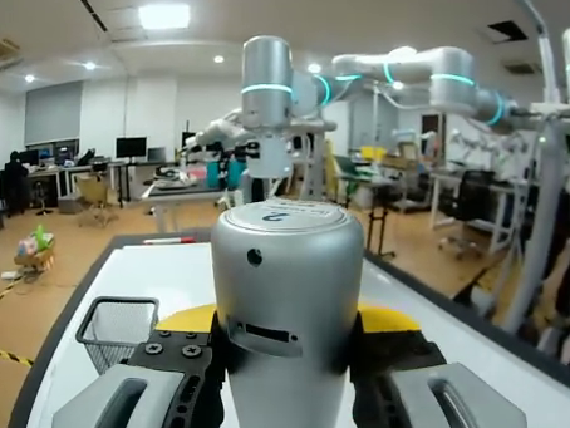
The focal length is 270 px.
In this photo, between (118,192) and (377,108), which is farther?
(377,108)

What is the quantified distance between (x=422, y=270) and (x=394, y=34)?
306.4 centimetres

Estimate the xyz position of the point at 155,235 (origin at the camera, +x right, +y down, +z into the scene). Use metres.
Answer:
(-0.372, 0.067, 0.699)

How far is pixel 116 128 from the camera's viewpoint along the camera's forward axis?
421.1cm

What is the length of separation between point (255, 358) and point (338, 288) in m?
0.04

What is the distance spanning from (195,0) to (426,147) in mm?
4730

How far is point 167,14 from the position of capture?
2184 mm

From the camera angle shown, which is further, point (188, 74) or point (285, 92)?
point (188, 74)

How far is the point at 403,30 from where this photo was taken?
263.7cm

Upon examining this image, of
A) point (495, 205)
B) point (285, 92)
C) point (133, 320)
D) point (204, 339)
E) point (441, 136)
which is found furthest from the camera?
point (441, 136)

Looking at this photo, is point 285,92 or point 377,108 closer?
point 285,92

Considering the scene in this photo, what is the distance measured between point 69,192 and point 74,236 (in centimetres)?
204.6

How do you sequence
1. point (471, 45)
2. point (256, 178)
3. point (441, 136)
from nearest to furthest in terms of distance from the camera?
point (256, 178) < point (471, 45) < point (441, 136)

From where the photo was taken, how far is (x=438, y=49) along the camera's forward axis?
51.1 cm

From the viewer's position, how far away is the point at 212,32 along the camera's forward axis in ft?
9.71

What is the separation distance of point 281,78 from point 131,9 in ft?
9.91

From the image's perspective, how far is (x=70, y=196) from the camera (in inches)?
137.76

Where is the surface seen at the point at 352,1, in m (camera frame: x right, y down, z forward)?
(0.720, -2.286, 2.138)

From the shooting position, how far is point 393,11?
7.221 ft

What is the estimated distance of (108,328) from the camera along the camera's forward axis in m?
0.21

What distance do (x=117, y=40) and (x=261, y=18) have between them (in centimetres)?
211.4

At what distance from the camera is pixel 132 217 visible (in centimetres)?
348.0

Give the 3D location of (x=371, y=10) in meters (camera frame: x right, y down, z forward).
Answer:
(0.983, -2.320, 2.277)
